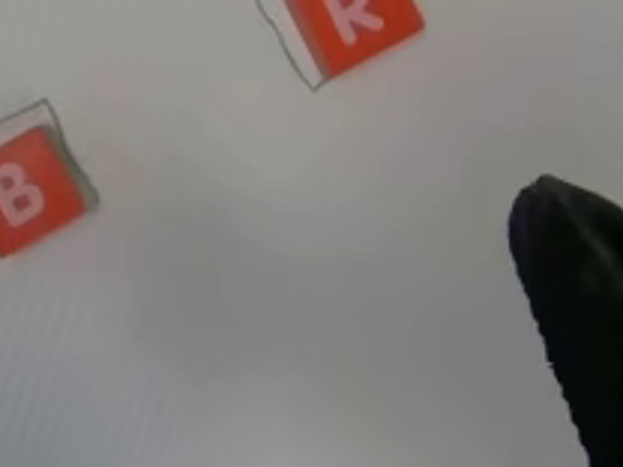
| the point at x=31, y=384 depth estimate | 29.3cm. |
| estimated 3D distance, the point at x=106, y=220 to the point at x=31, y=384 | 5.7cm. |
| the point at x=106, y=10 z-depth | 28.4cm. |
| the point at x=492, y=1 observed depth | 31.1cm. |
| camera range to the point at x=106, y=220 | 29.2cm. |
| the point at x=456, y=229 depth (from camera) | 31.8cm. |
